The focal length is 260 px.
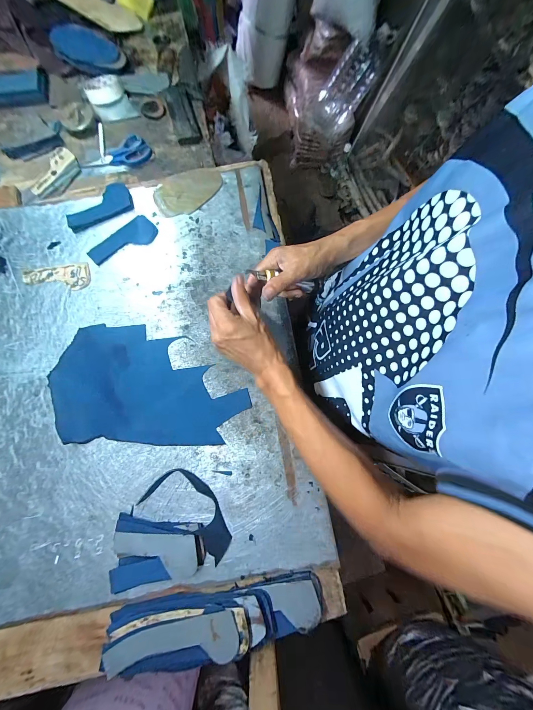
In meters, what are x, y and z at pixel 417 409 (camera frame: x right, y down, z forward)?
(0.135, 0.049, 0.236)

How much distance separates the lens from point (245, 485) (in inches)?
17.93

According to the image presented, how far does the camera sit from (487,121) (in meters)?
1.042

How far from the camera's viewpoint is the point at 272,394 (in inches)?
13.19

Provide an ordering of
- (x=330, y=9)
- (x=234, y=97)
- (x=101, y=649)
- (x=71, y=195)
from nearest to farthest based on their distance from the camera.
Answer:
1. (x=101, y=649)
2. (x=71, y=195)
3. (x=234, y=97)
4. (x=330, y=9)

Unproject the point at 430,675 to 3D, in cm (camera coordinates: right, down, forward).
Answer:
(49.9, 97.7, 80.1)

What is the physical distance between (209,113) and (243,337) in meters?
1.060

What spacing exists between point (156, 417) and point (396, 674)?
1.327 metres

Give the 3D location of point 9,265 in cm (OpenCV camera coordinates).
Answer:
(-51.6, -18.0, 52.7)

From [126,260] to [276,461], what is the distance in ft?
1.599

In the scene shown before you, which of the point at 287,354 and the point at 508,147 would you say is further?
the point at 287,354

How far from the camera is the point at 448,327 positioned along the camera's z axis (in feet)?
0.701

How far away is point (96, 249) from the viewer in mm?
529

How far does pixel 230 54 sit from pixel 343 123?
865 millimetres

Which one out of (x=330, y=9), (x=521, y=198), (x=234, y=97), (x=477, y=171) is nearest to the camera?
(x=521, y=198)

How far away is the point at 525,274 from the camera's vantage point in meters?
0.160

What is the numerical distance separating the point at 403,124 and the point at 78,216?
166.3 cm

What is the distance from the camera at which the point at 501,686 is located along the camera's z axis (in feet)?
2.438

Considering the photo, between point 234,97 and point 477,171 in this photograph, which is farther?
point 234,97

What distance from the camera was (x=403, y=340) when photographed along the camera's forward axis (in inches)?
10.54

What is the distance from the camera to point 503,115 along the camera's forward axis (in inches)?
7.60

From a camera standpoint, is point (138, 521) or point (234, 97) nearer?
point (138, 521)

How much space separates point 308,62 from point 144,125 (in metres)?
1.389
